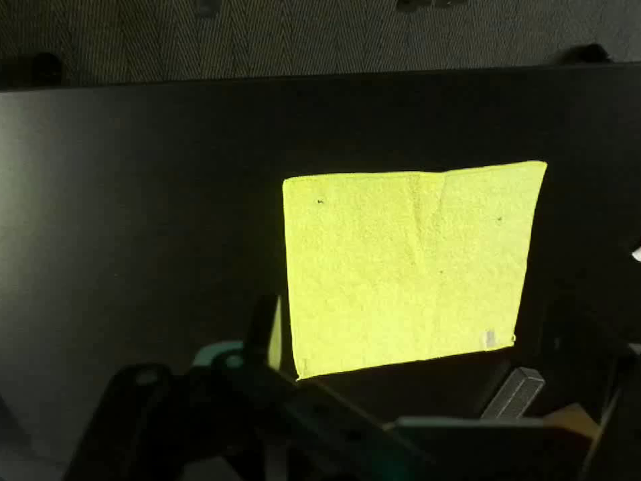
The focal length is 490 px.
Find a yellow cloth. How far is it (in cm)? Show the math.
Position in the image: (405, 268)
Edges: (287, 278), (526, 262)
Size in the image = √((526 - 287)² + (278 - 262)²) = 240 px
True size ≈ 36.3 cm
Distance from the camera = focal length · true size / size in the image = 490 · 36.3 / 240 = 74.1 cm
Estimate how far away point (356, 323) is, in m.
0.73
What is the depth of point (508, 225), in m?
0.70
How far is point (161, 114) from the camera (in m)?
0.54
